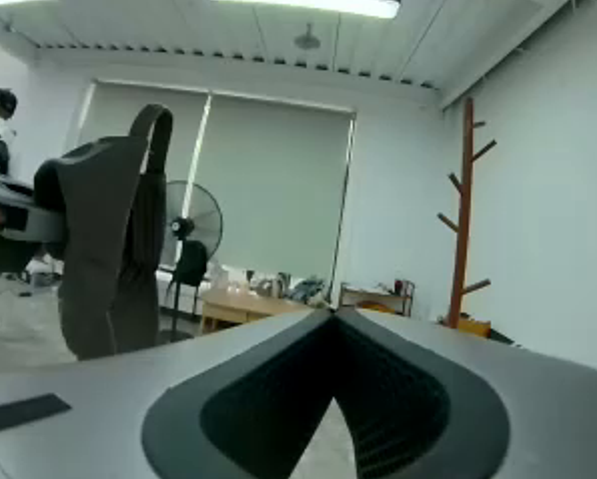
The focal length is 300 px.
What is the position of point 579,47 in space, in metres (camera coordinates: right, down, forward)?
(1.589, -0.996, 1.025)

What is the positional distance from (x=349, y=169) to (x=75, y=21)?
11.251 feet

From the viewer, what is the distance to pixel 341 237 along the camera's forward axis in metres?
3.097

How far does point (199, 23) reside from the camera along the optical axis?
2.281 metres

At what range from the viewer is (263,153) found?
3209mm

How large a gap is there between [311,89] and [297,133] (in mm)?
512

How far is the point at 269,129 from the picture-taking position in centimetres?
318.4

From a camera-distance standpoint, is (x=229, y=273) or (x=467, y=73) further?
(x=229, y=273)

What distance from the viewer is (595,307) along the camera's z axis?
1.063 m

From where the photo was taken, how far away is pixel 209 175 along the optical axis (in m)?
3.267

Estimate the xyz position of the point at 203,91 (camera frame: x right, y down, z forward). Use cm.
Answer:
(-112.3, -160.8, 309.9)

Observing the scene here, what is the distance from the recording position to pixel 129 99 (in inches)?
127.51

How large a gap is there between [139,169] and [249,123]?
10.589ft

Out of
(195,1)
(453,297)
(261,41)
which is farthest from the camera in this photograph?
(261,41)

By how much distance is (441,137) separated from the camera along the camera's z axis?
292.0 cm

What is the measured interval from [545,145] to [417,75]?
167.1 cm

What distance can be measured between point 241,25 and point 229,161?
144.6cm

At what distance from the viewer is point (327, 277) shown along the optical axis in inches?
128.41

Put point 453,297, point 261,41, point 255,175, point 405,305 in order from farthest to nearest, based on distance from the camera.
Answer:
1. point 255,175
2. point 405,305
3. point 261,41
4. point 453,297

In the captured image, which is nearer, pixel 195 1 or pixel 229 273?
pixel 195 1

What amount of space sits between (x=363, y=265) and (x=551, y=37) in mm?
2578

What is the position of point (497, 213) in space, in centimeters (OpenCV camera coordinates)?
(146.5, -13.0, 196.0)
